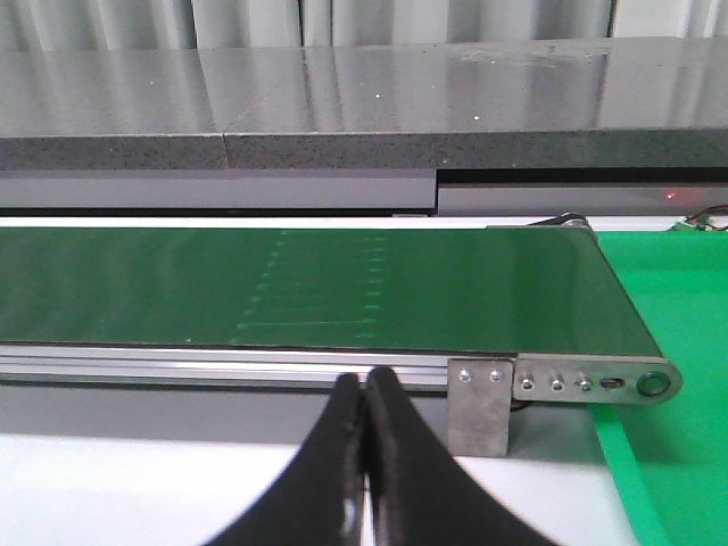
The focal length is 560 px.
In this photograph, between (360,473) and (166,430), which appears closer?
(360,473)

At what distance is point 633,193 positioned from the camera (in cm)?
56.6

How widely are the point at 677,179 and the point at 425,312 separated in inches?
14.81

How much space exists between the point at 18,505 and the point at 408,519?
1.074 feet

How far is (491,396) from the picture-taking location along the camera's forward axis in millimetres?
296

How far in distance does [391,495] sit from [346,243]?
0.34m

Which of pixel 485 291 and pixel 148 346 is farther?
pixel 485 291

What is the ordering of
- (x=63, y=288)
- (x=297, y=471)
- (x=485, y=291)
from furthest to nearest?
(x=63, y=288) → (x=485, y=291) → (x=297, y=471)

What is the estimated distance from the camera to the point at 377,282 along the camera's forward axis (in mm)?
358

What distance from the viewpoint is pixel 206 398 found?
374 mm

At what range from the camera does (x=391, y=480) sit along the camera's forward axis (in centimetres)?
7.5

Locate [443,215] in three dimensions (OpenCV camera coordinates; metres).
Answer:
(0.081, -0.049, 0.601)

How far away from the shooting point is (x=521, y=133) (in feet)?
1.76

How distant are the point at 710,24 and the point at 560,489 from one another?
1.01 metres

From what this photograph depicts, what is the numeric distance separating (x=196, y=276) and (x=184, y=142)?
0.822 ft

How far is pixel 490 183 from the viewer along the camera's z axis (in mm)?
584

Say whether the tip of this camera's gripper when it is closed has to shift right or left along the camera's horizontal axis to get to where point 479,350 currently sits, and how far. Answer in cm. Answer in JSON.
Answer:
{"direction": "right", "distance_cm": 5.7}

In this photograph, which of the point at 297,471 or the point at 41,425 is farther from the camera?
the point at 41,425

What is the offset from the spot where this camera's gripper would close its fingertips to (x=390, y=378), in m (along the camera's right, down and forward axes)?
(0.004, -0.009, -0.010)

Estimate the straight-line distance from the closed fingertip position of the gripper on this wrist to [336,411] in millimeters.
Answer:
24

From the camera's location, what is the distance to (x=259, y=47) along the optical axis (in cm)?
107.2

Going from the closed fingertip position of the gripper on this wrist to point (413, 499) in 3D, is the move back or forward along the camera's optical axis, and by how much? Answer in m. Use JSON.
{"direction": "back", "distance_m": 0.048}

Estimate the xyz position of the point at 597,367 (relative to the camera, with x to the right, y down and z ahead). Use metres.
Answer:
(0.114, 0.053, 0.280)

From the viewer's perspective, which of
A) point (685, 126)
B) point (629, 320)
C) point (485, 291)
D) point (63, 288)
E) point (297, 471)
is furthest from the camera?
point (685, 126)

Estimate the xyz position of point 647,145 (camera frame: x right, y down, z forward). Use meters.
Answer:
(0.264, -0.110, 0.531)

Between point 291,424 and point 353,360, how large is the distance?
0.265 feet

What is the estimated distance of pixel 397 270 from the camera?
0.37m
